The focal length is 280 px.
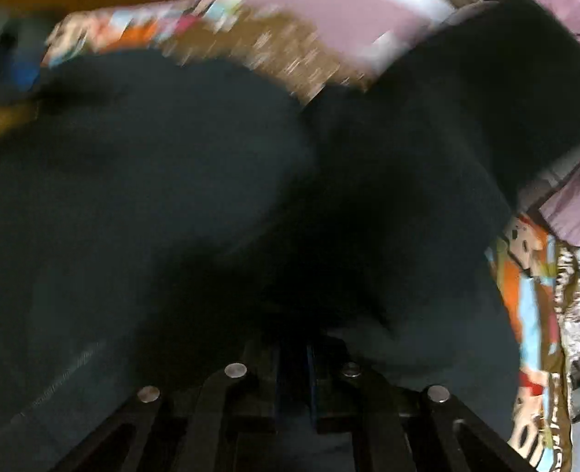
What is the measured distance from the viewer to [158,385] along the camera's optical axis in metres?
0.117

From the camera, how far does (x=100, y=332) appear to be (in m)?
0.119

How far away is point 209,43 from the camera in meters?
0.489

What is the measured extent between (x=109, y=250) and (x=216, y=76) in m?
0.234

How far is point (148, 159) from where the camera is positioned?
0.194 meters

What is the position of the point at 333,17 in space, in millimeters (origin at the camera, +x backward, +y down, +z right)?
(-802, -803, 158)

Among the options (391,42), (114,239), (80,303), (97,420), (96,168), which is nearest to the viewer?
(97,420)

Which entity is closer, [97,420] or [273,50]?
[97,420]

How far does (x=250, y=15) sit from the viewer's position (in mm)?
601

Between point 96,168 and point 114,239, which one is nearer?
point 114,239

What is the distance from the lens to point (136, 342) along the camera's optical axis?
4.95 inches

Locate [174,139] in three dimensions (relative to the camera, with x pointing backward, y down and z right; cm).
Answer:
(-21.4, -8.1, -9.7)

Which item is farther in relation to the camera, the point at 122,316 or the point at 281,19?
the point at 281,19

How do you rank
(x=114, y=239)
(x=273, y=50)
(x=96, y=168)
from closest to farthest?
(x=114, y=239), (x=96, y=168), (x=273, y=50)

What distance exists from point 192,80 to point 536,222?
1221 millimetres

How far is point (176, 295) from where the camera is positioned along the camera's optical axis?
147 millimetres

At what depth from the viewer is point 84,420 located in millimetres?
85

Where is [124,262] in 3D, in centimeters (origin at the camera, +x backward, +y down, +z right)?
(-14.6, 1.5, -9.8)

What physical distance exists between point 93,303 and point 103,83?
8.74 inches

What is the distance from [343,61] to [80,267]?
2.831 feet

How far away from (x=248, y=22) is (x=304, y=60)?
0.193 metres

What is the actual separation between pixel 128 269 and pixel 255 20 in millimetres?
740

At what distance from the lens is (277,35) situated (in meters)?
0.580
